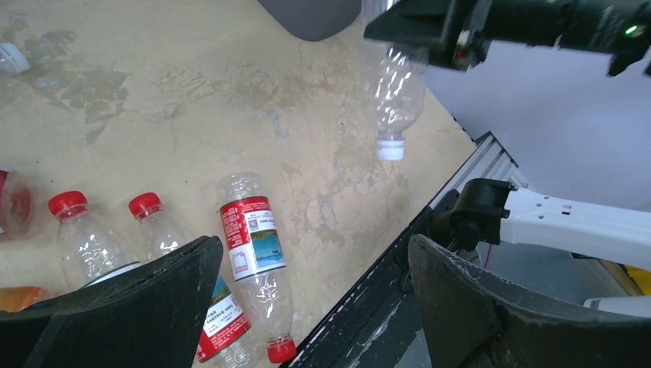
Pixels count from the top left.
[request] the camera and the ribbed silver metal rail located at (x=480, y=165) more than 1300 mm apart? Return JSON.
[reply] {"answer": false}
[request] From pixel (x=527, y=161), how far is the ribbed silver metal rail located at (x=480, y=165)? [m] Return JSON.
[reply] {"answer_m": 0.112}
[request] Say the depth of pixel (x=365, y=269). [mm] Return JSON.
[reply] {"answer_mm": 497}
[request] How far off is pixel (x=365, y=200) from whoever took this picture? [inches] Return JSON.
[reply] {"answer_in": 21.3}
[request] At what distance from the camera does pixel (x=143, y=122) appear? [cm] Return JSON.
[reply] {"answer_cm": 44.3}
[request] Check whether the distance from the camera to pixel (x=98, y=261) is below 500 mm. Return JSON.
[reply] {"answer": true}
